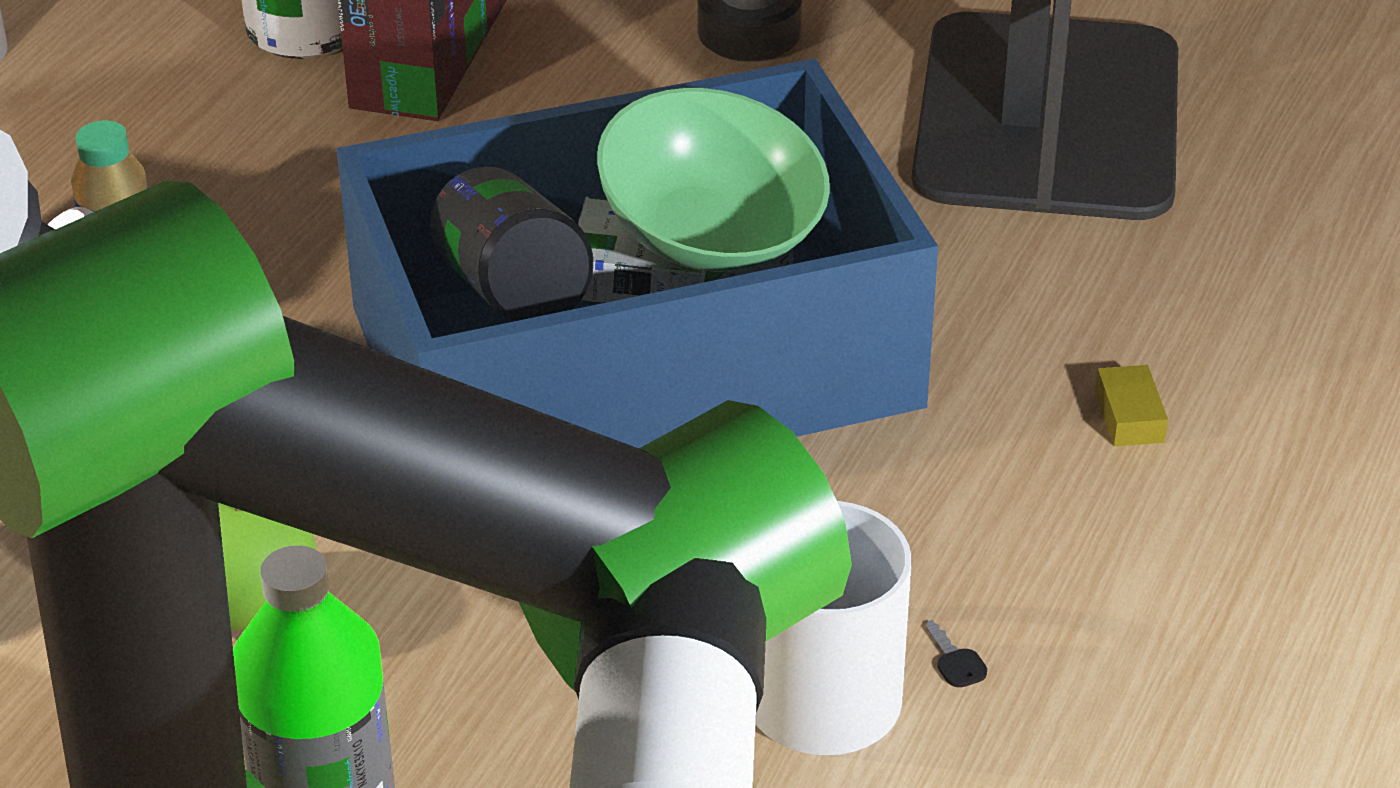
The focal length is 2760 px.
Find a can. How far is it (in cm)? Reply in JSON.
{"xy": [511, 244], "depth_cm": 151.8}
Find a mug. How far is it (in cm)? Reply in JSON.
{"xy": [844, 651], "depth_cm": 137.2}
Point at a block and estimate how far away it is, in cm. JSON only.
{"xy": [1131, 405], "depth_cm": 160.3}
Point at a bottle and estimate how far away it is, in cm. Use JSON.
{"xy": [310, 684], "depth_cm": 126.4}
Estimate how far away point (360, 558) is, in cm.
153.2
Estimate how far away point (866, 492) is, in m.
1.573
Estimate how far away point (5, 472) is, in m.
0.946
